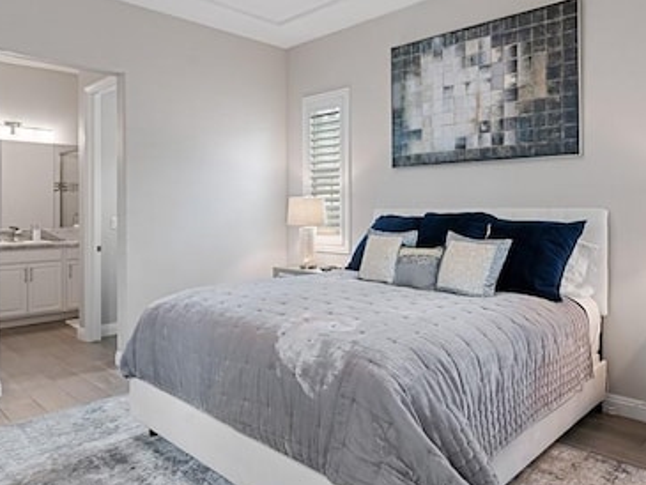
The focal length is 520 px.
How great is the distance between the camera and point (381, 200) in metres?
4.61

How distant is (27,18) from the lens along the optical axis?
3.71 m

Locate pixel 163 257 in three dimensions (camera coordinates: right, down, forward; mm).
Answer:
(-1378, 118, 4563)

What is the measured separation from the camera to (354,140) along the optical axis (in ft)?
15.8

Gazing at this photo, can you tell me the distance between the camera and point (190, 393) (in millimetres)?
2550

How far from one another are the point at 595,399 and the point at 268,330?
2.16 meters

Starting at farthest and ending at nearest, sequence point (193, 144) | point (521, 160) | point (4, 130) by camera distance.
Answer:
point (4, 130)
point (193, 144)
point (521, 160)

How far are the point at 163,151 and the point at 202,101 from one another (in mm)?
631

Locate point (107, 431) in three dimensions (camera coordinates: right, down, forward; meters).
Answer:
(-1.24, 1.08, 3.12)

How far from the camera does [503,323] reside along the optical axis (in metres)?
2.35

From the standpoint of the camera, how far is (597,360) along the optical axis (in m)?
3.15

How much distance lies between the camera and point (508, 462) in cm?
227

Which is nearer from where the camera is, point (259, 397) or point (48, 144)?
point (259, 397)

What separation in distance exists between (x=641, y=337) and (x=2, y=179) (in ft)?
21.0

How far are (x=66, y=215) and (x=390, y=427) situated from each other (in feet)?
19.6

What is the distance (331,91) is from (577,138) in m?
2.45

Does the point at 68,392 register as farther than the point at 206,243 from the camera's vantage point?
No

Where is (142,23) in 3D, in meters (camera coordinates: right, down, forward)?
(-1.52, -1.86, 4.30)

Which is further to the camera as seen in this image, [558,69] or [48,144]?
[48,144]

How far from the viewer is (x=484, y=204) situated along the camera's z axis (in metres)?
3.85

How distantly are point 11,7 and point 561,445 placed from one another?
14.9ft

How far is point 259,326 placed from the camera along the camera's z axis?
2.29 meters

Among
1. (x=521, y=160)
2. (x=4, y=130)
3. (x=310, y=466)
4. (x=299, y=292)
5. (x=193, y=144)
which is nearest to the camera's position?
(x=310, y=466)
